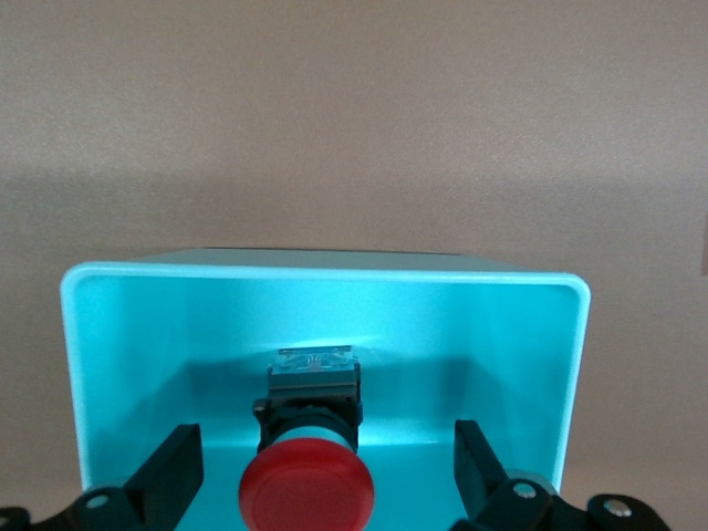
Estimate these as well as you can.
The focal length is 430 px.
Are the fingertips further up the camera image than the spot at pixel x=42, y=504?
Yes.
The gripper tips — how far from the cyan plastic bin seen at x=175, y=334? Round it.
8 cm.
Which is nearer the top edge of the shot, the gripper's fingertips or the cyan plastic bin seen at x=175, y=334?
The cyan plastic bin seen at x=175, y=334.
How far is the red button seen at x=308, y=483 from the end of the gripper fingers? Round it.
5 cm.
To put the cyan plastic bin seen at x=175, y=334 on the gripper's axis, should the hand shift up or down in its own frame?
Up.
